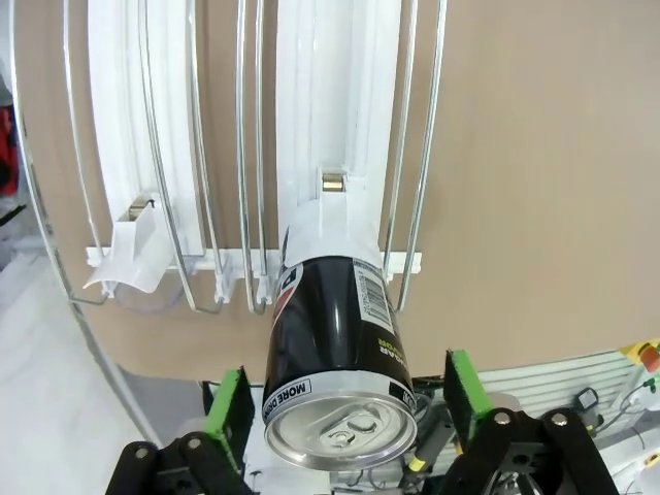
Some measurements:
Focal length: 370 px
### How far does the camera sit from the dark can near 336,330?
Close to 12.4cm.

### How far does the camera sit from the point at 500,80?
Close to 19.1cm.

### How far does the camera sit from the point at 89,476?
Close to 132.7cm.

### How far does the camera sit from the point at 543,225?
Close to 24.8cm.

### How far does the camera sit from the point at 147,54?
Close to 16.7cm.

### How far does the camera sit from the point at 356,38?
Close to 17.3cm.

